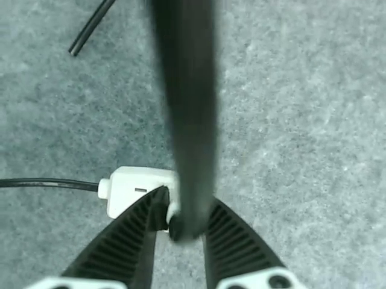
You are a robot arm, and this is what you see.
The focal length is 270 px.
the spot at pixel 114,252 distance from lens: 8.7 cm.
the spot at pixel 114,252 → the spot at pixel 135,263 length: 0.8 cm.
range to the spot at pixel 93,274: 7.8 cm.
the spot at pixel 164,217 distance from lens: 11.6 cm.
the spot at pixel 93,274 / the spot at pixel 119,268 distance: 0.7 cm.
